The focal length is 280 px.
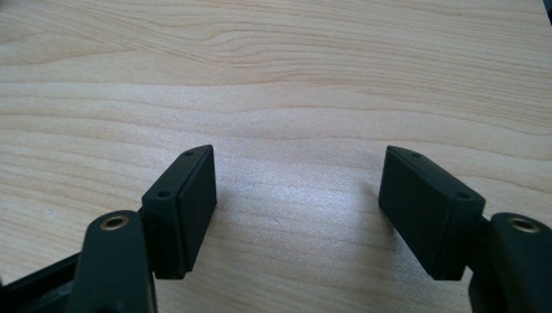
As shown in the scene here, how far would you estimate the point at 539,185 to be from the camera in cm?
11.4

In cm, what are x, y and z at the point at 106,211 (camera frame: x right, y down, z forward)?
(-6.4, 2.1, 10.6)

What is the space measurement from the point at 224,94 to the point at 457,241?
10.7 centimetres

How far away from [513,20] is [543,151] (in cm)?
8.9

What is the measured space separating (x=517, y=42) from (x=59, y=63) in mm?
243

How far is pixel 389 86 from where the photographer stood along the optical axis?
138mm

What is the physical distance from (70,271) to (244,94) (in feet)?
0.31

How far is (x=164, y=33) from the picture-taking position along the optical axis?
153 millimetres

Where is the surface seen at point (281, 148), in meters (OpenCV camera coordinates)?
(0.003, -0.003, 0.121)

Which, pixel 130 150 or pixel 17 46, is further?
pixel 17 46

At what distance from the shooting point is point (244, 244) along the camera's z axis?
102 millimetres

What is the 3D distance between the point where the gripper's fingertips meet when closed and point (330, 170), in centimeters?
1.4

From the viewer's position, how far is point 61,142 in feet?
0.39

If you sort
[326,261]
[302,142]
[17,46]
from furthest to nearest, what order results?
[17,46]
[302,142]
[326,261]

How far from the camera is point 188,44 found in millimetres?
149

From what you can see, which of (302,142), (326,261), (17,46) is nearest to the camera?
(326,261)

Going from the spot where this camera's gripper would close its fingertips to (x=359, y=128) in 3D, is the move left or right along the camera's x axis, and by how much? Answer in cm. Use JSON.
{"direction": "right", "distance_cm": 2.9}

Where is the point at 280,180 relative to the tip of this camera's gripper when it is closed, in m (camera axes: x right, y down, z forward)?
(-0.007, 0.003, 0.001)

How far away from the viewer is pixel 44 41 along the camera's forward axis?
0.492 ft

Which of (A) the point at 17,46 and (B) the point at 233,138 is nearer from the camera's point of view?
(B) the point at 233,138

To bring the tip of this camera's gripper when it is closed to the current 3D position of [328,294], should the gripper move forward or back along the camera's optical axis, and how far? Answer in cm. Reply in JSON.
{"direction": "back", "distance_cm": 1.8}

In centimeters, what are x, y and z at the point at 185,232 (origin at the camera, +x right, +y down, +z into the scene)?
(-2.2, 1.8, 6.8)

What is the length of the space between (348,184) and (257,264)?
47 millimetres

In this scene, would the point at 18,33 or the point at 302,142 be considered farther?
the point at 18,33

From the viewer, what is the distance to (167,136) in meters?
0.12

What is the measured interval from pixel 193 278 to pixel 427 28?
17.3 cm

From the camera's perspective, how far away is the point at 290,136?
0.12 meters
